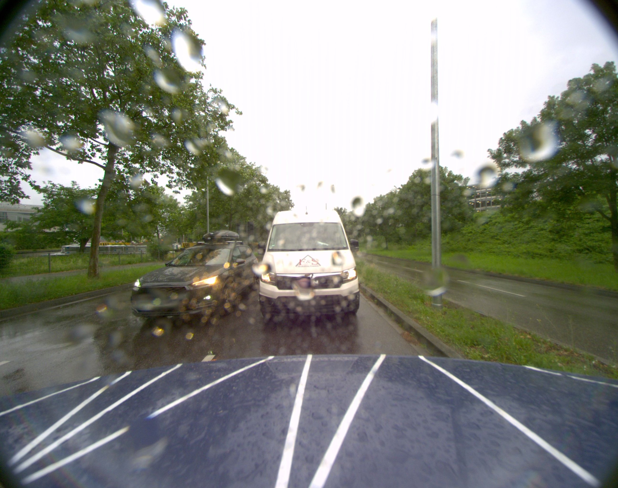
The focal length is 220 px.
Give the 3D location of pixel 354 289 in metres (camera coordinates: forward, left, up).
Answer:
(4.04, -0.83, -0.80)

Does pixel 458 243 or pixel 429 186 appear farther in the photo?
pixel 458 243

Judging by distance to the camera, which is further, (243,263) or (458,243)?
(458,243)

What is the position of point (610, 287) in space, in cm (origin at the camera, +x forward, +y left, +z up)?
(732, -1012, -139)

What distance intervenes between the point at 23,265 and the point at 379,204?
1617 inches

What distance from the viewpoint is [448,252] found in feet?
82.0

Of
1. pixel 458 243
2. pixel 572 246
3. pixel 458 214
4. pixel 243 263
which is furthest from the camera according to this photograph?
pixel 458 243

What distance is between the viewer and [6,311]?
552 cm

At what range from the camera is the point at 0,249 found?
1242 centimetres

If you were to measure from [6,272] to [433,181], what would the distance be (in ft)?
74.7

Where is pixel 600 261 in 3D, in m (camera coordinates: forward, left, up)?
(12.20, -16.33, -0.81)

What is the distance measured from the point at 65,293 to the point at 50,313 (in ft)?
4.95

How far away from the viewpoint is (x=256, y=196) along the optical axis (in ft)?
73.9

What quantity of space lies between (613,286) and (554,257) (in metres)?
9.51

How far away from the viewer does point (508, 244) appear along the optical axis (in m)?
21.0

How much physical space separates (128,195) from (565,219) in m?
23.1

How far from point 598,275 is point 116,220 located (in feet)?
80.7

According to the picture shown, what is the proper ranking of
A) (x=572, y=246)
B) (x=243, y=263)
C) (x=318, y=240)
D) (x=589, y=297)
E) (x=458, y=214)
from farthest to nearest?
(x=458, y=214)
(x=572, y=246)
(x=589, y=297)
(x=243, y=263)
(x=318, y=240)

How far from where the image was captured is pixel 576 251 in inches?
564

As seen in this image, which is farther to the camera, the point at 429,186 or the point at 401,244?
the point at 401,244

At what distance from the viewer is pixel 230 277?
521cm

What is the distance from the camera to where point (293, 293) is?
12.3ft

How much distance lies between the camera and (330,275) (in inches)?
154
